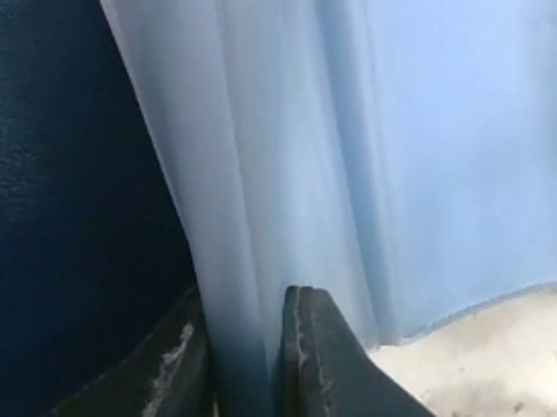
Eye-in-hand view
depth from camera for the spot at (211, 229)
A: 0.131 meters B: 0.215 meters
A
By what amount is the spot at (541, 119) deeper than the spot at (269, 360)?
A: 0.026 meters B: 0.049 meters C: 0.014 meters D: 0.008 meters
A
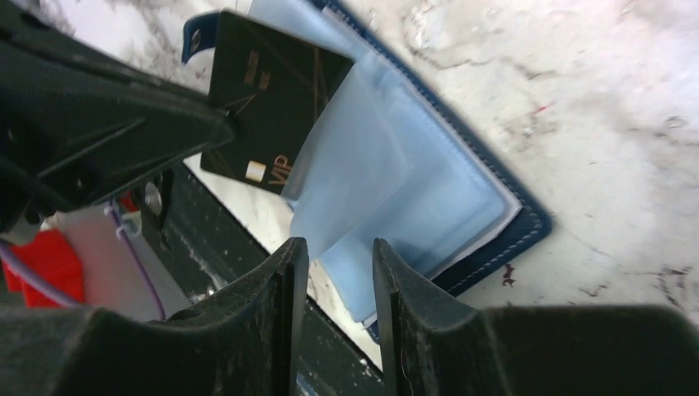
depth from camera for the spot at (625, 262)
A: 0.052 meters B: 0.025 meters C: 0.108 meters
C
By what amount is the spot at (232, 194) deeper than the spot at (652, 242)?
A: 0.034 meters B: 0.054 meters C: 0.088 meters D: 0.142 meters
D
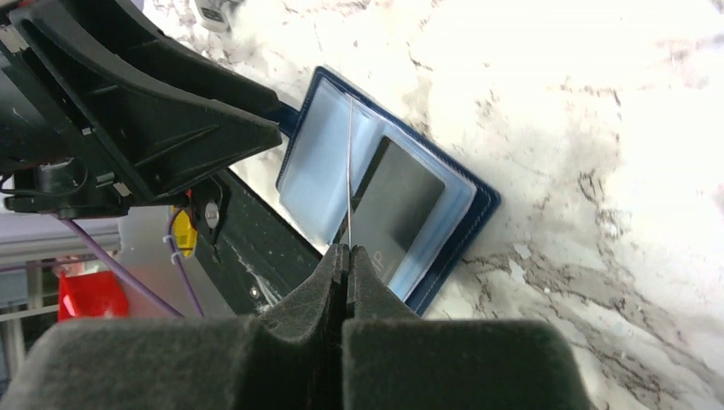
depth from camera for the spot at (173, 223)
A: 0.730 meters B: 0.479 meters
B
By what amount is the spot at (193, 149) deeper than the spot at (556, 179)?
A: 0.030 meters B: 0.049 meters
B
